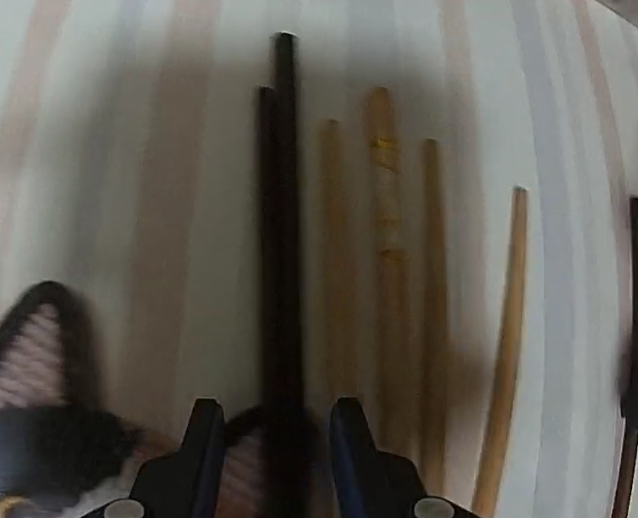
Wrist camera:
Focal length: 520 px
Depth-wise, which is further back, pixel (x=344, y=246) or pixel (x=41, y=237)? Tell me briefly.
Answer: Comparing pixel (x=344, y=246) with pixel (x=41, y=237), the object at greater depth is pixel (x=344, y=246).
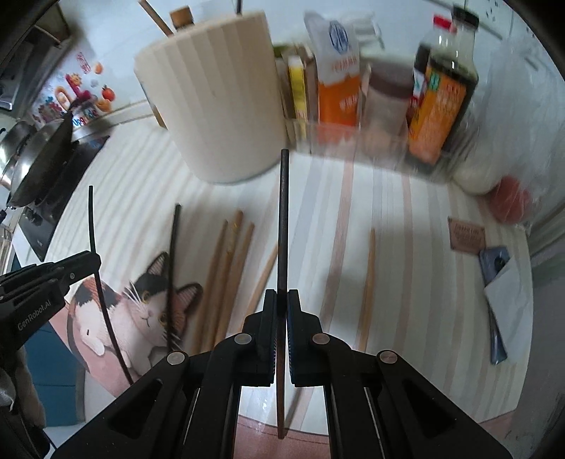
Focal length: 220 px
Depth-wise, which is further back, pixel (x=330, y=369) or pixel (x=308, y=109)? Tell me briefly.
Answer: Comparing pixel (x=330, y=369) with pixel (x=308, y=109), the object at greater depth is pixel (x=308, y=109).
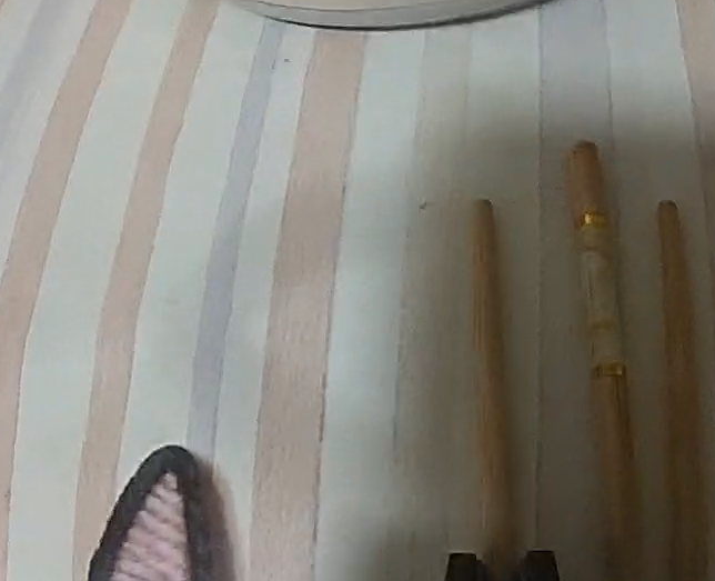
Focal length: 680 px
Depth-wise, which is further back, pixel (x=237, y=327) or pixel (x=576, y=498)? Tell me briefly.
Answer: Comparing pixel (x=237, y=327) with pixel (x=576, y=498), the object at greater depth is pixel (x=237, y=327).
